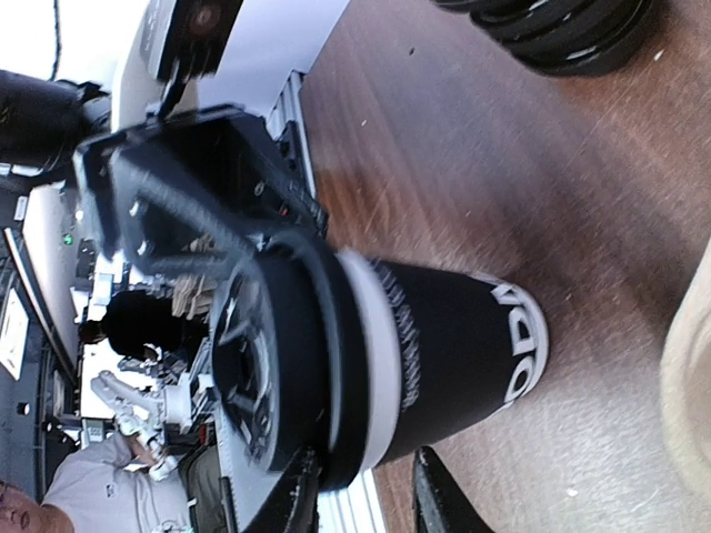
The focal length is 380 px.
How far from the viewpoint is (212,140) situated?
0.171 m

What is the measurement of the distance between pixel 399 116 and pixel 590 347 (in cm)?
21.4

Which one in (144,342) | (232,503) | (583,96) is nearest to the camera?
(583,96)

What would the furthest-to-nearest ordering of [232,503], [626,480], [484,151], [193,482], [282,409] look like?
[193,482]
[232,503]
[484,151]
[626,480]
[282,409]

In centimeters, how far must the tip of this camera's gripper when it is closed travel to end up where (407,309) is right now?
4.5

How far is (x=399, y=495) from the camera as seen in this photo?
0.226 m

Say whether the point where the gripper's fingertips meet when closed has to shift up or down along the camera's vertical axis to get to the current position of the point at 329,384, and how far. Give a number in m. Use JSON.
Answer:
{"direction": "up", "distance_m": 0.024}

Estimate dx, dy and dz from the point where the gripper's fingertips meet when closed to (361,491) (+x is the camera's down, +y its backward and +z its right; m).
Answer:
(0.125, -0.169, -0.001)

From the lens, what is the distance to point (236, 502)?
565 millimetres

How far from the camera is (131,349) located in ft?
7.755

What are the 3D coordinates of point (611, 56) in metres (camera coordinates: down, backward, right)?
(-0.083, -0.112, 0.100)

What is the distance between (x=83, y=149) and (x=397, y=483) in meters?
0.270

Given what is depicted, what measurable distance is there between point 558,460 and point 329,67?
44.0 centimetres

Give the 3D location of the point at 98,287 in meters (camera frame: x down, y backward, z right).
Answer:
(0.217, -2.966, -2.482)

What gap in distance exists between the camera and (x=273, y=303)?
0.301ft

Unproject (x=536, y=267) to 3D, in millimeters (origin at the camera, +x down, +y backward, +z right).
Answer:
(1, -166, 83)

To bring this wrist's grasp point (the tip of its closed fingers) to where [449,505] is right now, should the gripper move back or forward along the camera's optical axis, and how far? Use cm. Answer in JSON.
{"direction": "back", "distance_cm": 2.9}

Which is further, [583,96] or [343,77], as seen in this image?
[343,77]

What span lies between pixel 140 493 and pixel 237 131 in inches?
43.69

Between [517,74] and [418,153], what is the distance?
9.0 centimetres

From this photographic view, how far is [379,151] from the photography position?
29.5cm

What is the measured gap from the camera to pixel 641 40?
10.7cm

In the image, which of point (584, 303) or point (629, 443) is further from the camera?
point (584, 303)

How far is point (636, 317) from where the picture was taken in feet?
0.396

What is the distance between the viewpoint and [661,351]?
0.358 ft

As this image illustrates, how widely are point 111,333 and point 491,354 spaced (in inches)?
114.26

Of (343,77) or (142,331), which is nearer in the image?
(343,77)
